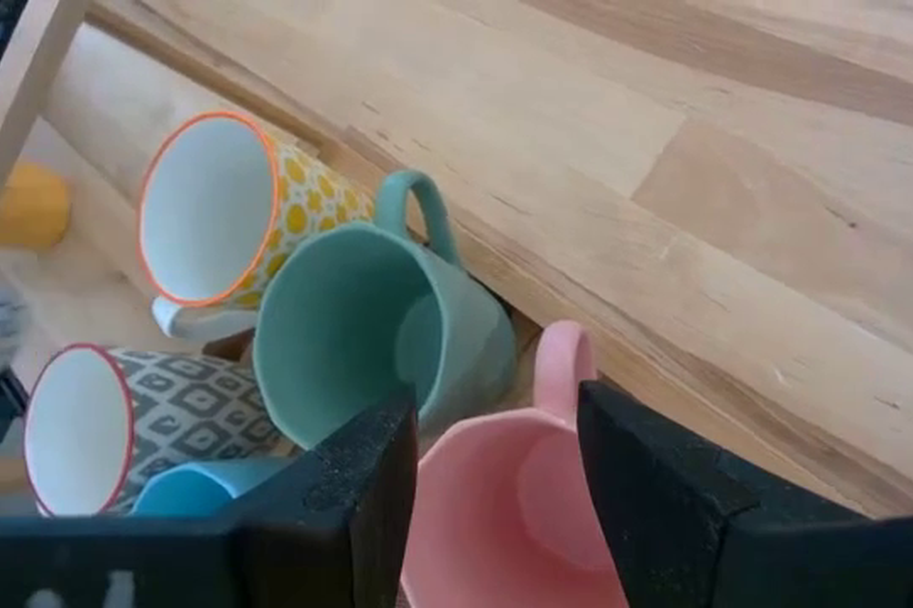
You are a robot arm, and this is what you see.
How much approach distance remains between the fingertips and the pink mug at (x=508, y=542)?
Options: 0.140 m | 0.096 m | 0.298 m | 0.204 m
0.096 m
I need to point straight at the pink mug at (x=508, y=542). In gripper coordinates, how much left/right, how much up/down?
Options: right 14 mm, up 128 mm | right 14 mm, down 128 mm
right 14 mm, down 128 mm
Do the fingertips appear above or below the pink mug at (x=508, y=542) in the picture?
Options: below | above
above
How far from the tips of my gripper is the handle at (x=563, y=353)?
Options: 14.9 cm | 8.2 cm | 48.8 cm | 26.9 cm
8.2 cm
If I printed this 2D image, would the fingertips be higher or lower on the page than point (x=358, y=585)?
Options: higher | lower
higher
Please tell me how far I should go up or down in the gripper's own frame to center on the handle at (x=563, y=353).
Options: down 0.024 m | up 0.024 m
down 0.024 m
